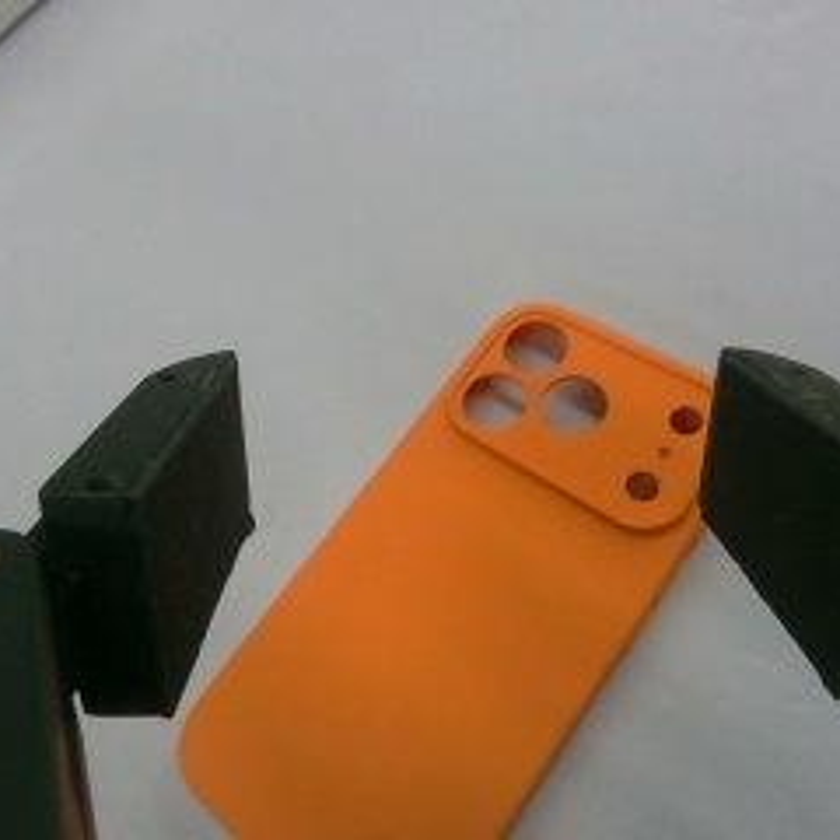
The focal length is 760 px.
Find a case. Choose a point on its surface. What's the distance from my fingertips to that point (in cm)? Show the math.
Where the fingertips would meet: at (482, 464), depth ≈ 11.2 cm
Case: at (470, 610), depth ≈ 18.0 cm
Ahead = object depth - fingertip depth = 18.0 - 11.2 = 6.8 cm
Right of the fingertips ≈ 0.3 cm
Down from the fingertips ≈ 3.9 cm
Straight-line distance = sqrt(ahead^2 + right^2 + down^2) = sqrt(6.8^2 + 0.3^2 + 3.9^2) = 7.8 cm
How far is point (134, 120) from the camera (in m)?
0.311
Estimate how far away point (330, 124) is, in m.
0.284
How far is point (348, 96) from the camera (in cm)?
28.8
